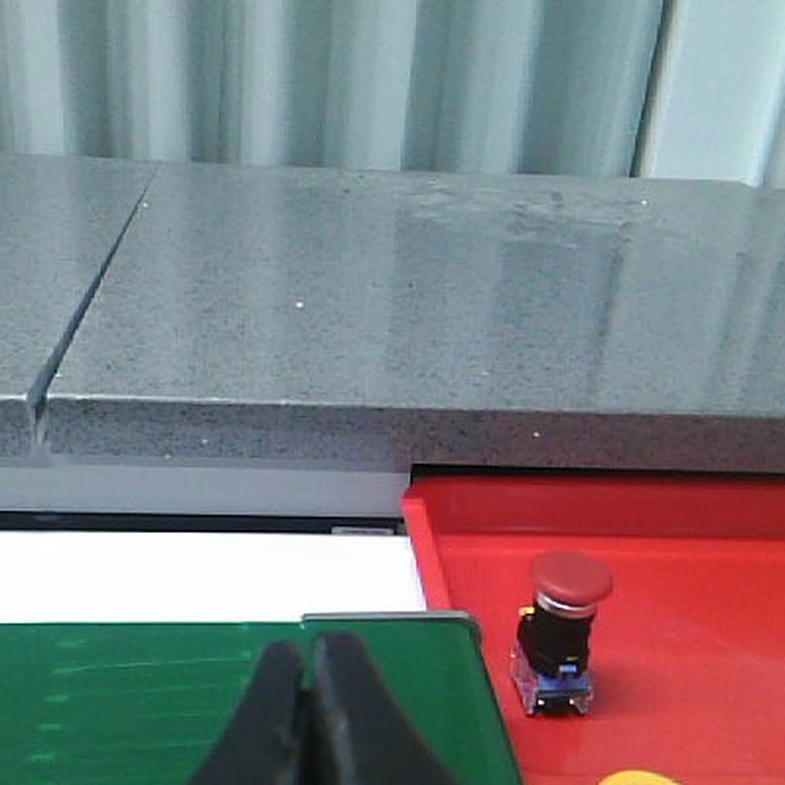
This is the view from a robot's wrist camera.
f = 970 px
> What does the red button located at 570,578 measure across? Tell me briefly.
The real width of the red button located at 570,578 is roughly 35 millimeters.
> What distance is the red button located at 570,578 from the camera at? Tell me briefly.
The red button located at 570,578 lies at roughly 452 millimeters from the camera.
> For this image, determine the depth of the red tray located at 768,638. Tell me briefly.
The red tray located at 768,638 is at a depth of 536 millimeters.
